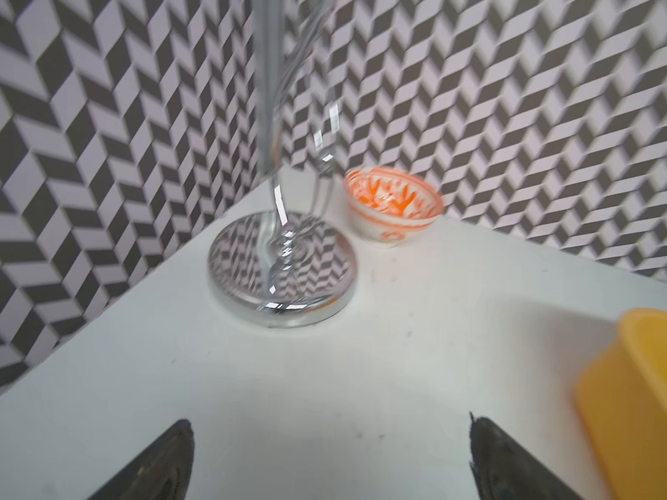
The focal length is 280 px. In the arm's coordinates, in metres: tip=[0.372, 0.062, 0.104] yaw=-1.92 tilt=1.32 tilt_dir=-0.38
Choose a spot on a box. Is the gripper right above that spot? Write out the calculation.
Box: at (639, 390)
Going straight down, the gripper lands at: (285, 495)
Gap right in the image ≈ 0.202 m
Gap up in the image ≈ 0.039 m
Image right, in the arm's axes = (cos(yaw), sin(yaw)) = (cos(-1.92), sin(-1.92)) = (-0.342, -0.940)
Image up, in the arm's axes = (-sin(yaw), cos(yaw)) = (0.940, -0.342)
Move = gap right × image right + gap up × image up = 0.202 × (-0.342, -0.940) + 0.039 × (0.940, -0.342) = (-0.032, -0.203) m
Target = tip + move = (0.372, 0.062) + (-0.032, -0.203) = (0.340, -0.141) m
Length of the move = √((-0.032)² + (-0.203)²) = 0.206 m
Lined up (within 0.02 m)? 0.206 ≥ 0.02, so no
